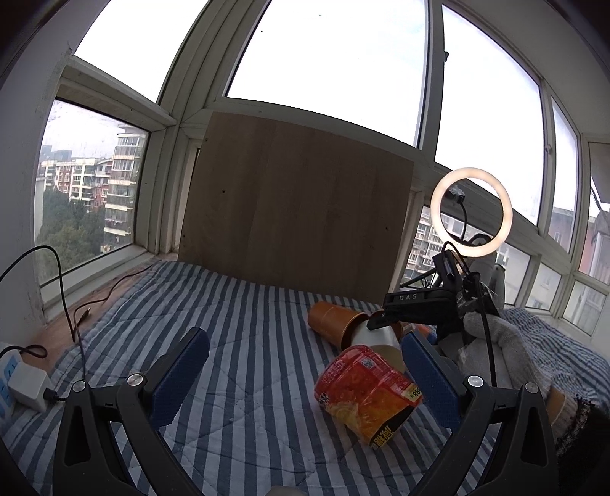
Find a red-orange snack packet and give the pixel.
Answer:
(365, 393)

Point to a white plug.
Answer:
(27, 385)

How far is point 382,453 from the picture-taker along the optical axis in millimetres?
173

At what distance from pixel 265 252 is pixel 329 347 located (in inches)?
11.27

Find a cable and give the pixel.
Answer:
(60, 276)

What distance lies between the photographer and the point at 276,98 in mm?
538

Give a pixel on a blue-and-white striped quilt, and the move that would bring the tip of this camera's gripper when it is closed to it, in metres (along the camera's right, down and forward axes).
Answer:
(244,343), offset (-0.089, 0.085, 0.186)

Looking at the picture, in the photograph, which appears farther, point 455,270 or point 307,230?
point 307,230

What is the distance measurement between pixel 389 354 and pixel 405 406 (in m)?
0.101

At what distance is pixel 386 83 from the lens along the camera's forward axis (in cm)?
54.8

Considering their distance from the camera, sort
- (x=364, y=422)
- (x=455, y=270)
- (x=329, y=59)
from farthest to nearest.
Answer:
(x=329, y=59), (x=455, y=270), (x=364, y=422)

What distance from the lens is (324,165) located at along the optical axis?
53.7 centimetres

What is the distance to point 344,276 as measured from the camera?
59.0 cm

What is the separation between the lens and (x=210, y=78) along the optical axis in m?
0.467

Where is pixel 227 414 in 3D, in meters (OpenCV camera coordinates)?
(-0.081, 0.157, 0.192)

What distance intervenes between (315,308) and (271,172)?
33.4 cm

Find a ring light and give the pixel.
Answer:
(472,210)

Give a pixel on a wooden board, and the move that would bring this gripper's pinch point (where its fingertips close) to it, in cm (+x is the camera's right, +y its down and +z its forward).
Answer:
[297, 213], offset (-2.0, -14.5, 41.8)

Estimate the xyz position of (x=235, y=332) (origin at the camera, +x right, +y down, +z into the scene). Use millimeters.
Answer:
(-109, 110, 337)

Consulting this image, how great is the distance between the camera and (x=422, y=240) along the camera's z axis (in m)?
0.706

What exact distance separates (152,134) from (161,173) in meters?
0.115

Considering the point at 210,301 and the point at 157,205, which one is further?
the point at 157,205

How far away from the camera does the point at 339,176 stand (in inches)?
21.50
